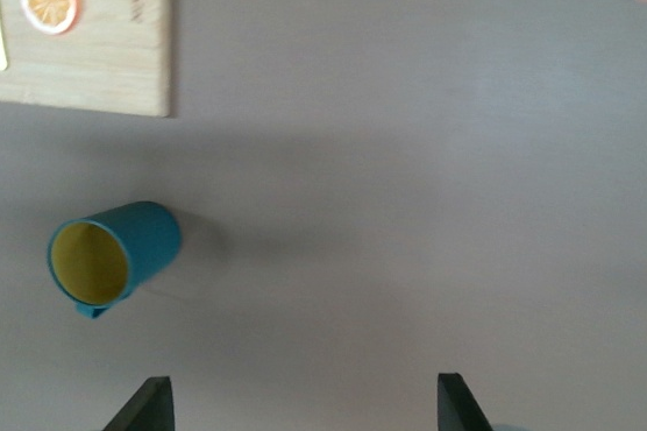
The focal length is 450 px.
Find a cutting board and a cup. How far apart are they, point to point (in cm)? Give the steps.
Cutting board: pixel (108, 65), depth ≈ 42.9 cm
Cup: pixel (106, 252), depth ≈ 44.7 cm
Gap across the image ≈ 18.0 cm
Depth gap = 44.7 − 42.9 = 1.8 cm
Total distance = √(gap across the image² + depth gap²) = √(18.0² + 1.8²) = 18.1 cm
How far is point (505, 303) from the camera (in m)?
0.432
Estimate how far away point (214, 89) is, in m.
0.434
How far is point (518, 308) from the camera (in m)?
0.432
